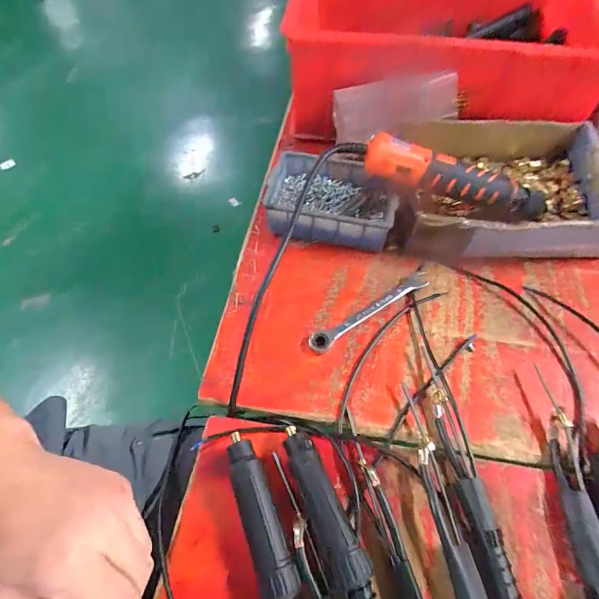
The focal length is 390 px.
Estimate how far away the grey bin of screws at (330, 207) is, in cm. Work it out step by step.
Edge pixels: (265, 188), (396, 209)
True span across the view ≈ 16.0 cm
Span in the image = √((396 − 265)² + (209 − 188)²) = 133 px
Depth = focal length × true span ÷ span in the image = 390 × 16.0 ÷ 133 = 46.9 cm
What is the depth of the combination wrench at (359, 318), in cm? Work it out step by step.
Edge pixels: (310, 348), (425, 278)
True span across the view ≈ 14.2 cm
Span in the image = √((425 − 310)² + (348 − 278)²) = 135 px
Depth = focal length × true span ÷ span in the image = 390 × 14.2 ÷ 135 = 41.0 cm
